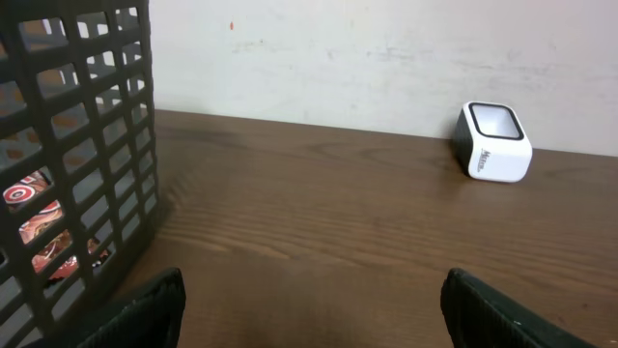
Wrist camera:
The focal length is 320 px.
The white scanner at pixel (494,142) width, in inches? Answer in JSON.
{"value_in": 5.1}
